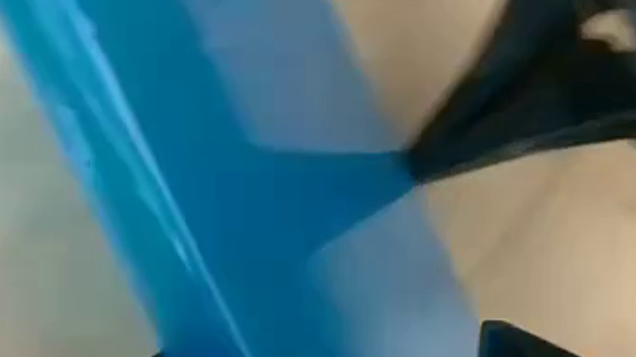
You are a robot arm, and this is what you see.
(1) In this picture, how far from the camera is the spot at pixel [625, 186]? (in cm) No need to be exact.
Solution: 31cm
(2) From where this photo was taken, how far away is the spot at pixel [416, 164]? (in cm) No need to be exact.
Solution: 20cm
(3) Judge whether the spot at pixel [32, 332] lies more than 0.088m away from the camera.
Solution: Yes
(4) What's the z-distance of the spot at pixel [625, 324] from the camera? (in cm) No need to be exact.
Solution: 28cm
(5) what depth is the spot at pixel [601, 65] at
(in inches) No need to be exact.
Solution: 7in
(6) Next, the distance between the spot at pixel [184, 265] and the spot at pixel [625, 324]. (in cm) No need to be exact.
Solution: 26cm
